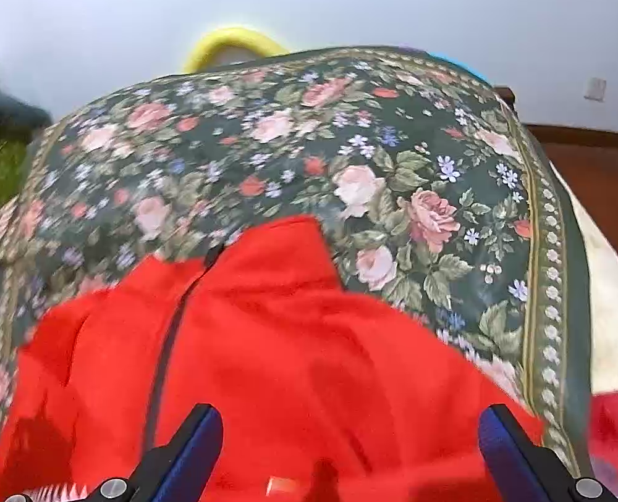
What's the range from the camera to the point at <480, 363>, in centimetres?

24.7

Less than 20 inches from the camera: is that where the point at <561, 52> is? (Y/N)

N

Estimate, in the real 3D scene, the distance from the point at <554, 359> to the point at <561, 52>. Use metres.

1.245

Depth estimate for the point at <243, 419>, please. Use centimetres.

20.5

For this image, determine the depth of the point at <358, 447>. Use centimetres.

18.2

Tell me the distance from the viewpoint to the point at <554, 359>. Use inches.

9.8

